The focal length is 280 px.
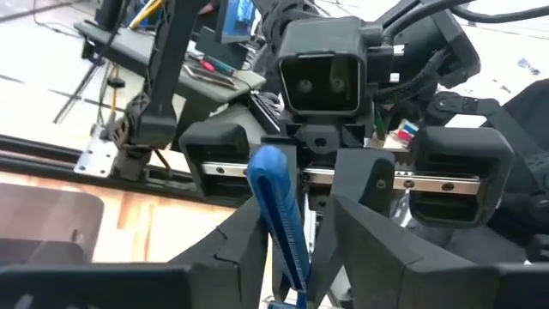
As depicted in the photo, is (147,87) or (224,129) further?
(147,87)

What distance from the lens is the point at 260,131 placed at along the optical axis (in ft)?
3.041

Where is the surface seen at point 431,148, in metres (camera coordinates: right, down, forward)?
(0.079, -0.004, 0.141)

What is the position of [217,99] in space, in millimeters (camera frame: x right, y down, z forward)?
(-170, -163, 796)

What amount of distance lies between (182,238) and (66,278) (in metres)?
0.475

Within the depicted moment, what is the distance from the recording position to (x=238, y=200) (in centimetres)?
20.7

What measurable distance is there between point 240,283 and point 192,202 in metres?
0.531

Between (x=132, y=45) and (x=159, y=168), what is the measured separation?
0.436m

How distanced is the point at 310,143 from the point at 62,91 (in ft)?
9.385

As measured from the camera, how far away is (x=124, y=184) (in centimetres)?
50.3

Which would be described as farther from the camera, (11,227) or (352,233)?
(11,227)

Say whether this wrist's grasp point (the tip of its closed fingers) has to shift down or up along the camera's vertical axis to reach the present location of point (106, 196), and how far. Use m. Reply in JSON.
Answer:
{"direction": "down", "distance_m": 0.049}

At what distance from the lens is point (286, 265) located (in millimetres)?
104

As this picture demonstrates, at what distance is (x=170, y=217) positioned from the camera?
500 mm

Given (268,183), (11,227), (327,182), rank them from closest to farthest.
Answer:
(268,183) < (327,182) < (11,227)

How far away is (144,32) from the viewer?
0.899m

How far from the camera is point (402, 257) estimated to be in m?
0.060

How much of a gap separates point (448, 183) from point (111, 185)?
522mm

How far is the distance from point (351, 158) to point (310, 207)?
53 millimetres

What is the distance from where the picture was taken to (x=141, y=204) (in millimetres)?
496

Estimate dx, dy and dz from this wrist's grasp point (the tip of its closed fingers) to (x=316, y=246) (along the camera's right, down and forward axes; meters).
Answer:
(0.008, 0.021, 0.013)

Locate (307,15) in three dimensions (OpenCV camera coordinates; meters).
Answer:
(0.027, -0.124, 0.241)

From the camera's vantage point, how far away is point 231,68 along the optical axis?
1058 mm

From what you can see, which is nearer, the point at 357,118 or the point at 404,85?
the point at 357,118

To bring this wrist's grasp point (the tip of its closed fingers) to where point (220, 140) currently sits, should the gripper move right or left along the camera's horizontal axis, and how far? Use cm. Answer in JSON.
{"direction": "left", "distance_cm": 4.5}

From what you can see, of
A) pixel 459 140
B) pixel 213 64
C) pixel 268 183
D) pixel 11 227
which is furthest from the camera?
pixel 213 64

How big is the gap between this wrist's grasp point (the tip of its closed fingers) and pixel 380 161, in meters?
0.054
